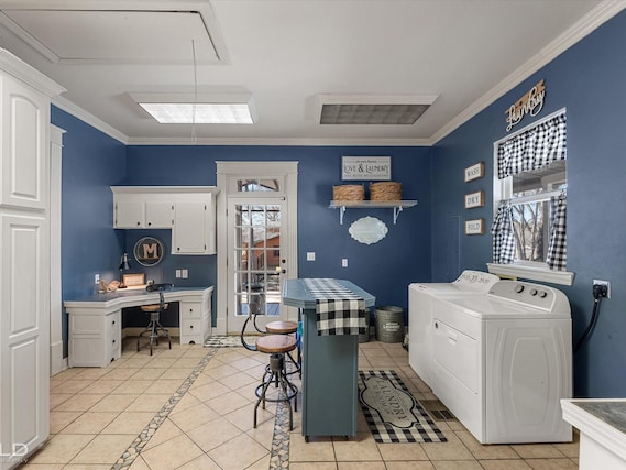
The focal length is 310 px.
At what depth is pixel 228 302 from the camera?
4294 mm

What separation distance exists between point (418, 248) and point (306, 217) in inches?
64.7

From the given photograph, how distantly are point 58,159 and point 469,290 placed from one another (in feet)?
13.8

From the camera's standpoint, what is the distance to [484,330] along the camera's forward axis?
1.98 m

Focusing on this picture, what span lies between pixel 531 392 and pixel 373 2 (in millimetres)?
2589

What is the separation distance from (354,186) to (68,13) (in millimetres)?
3045

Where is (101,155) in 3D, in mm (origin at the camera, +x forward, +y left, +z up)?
(3717, 2592, 973)

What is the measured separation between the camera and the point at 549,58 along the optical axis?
2.30 meters

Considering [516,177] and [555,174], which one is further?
[516,177]

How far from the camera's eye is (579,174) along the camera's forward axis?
208 cm

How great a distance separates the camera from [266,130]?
12.9ft

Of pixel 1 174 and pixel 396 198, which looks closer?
pixel 1 174

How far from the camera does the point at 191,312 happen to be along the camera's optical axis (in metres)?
3.88

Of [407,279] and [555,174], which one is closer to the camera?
[555,174]

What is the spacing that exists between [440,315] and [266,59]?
243 cm

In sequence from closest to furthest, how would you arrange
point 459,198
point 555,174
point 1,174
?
point 1,174 < point 555,174 < point 459,198

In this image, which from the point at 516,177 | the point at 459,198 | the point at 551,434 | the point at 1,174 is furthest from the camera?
the point at 459,198

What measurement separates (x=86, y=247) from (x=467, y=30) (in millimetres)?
4129

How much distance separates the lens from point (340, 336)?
2.04 metres

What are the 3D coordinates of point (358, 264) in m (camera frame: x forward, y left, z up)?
(4.37, -0.63, -0.42)

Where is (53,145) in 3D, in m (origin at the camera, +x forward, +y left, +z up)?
(2.94, 2.53, 0.87)

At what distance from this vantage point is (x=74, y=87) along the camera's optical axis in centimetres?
279

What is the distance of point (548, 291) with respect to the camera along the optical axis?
210 cm
